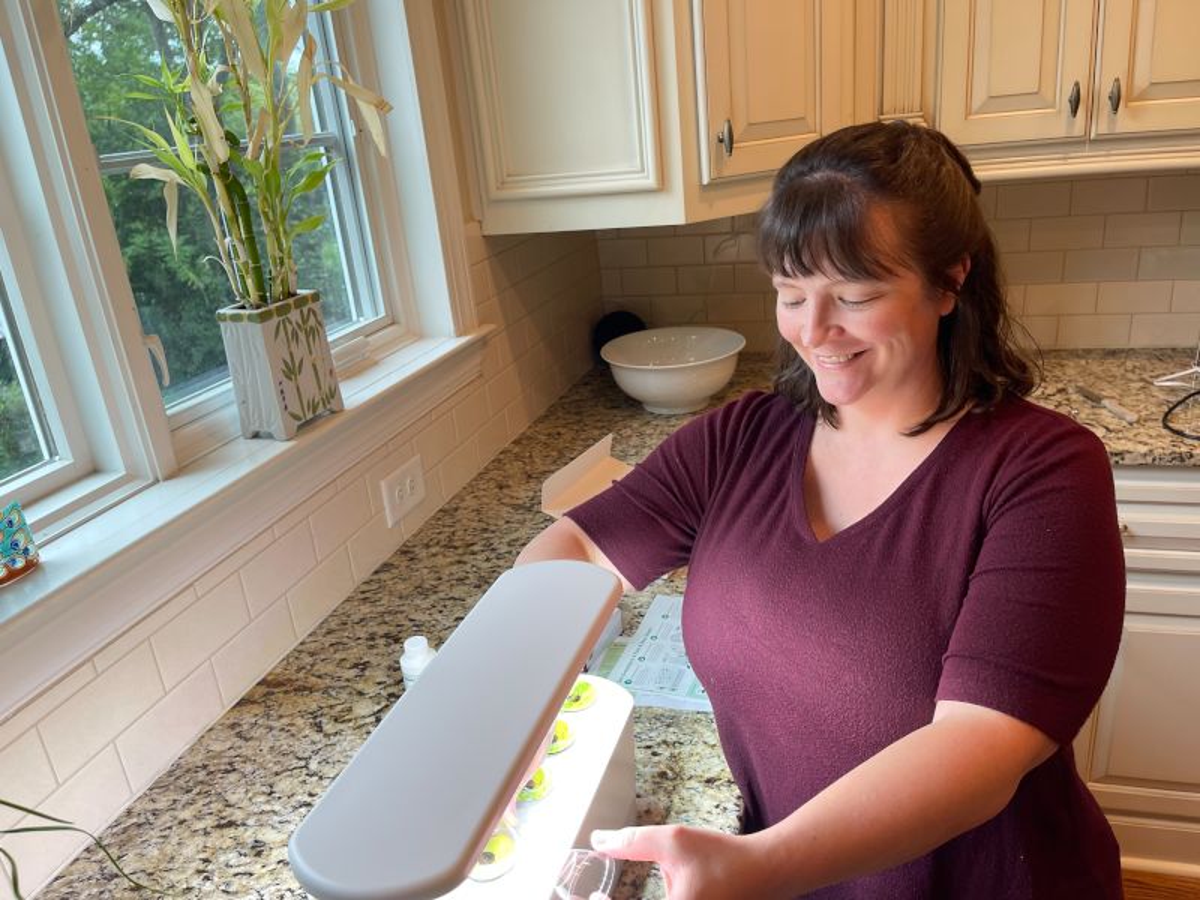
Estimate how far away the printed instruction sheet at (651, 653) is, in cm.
121.2
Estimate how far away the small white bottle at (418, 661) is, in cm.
110.2
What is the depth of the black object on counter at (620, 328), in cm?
246.3
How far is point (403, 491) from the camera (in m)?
1.568
